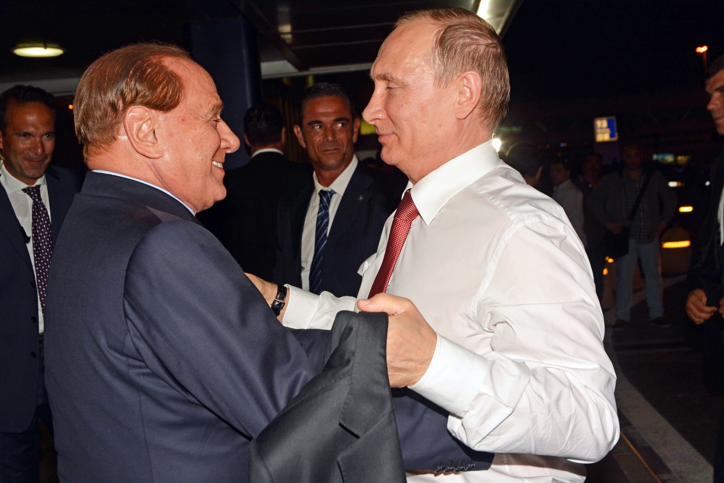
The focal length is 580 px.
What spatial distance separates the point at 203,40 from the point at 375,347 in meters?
4.82

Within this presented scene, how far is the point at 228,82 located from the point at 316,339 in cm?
414

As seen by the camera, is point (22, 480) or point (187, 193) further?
point (22, 480)

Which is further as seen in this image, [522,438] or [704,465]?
[704,465]

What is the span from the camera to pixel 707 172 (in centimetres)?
885

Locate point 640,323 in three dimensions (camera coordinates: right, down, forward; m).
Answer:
(3.21, 0.95, 6.63)

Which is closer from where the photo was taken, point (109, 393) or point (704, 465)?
point (109, 393)

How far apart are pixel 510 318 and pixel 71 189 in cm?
276

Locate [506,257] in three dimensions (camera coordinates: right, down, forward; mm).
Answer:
(322, 35, 1282)

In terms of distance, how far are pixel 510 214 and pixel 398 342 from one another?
1.48 feet

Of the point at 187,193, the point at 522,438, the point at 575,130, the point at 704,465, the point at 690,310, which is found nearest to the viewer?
the point at 522,438

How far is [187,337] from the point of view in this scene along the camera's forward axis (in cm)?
112

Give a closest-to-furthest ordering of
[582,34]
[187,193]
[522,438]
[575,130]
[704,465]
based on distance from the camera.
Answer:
1. [522,438]
2. [187,193]
3. [704,465]
4. [582,34]
5. [575,130]

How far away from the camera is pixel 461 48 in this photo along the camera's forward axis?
155cm

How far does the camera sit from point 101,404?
3.84ft

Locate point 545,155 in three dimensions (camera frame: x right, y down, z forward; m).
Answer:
(2.51, -1.18, 7.89)

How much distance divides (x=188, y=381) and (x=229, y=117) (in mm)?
4330

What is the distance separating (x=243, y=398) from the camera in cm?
111

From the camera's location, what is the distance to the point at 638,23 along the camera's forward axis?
19.2 metres

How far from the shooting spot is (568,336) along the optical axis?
117 cm

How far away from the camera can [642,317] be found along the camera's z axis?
6.88 m

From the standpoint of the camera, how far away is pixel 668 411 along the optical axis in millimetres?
4359

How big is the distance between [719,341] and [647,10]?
18003 millimetres
